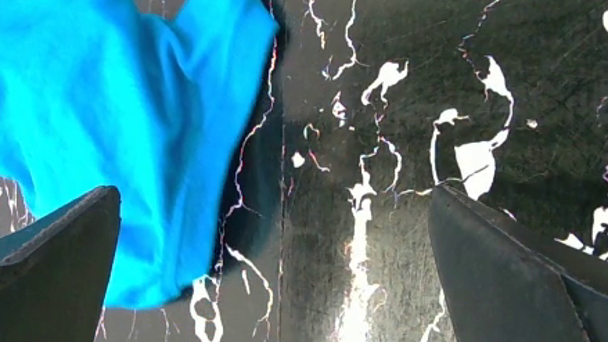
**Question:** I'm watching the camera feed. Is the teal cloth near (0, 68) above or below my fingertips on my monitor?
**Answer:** Above

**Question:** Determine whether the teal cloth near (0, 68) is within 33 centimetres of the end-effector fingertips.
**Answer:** Yes

